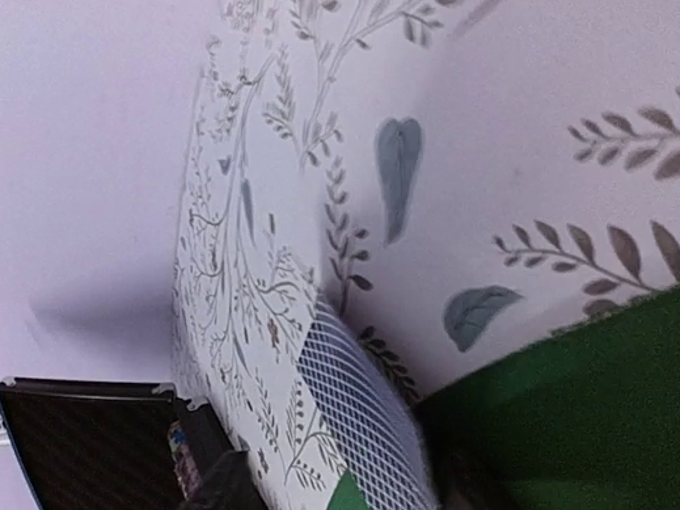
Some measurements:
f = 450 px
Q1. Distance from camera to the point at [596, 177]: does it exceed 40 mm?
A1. yes

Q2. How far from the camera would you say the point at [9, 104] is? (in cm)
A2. 23.0 cm

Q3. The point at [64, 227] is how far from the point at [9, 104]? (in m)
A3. 0.141 m

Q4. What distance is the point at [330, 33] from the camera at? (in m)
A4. 0.126 m

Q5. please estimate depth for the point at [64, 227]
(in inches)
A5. 13.6 in

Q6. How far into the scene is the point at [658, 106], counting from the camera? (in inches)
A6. 2.0 in

